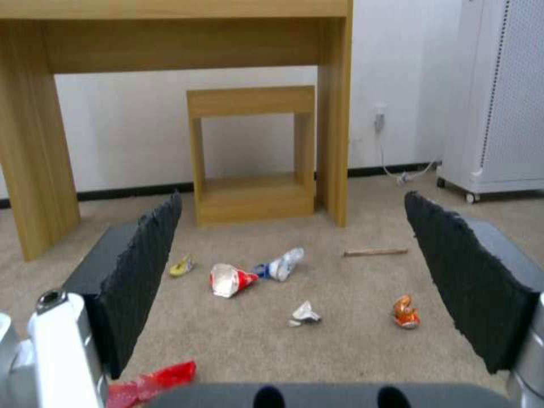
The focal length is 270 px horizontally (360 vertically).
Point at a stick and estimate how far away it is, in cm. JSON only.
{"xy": [384, 251], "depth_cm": 106.0}
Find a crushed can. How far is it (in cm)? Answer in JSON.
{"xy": [229, 279], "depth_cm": 87.3}
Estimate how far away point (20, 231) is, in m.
1.058
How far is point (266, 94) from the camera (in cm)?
124.7
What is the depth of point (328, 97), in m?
1.293
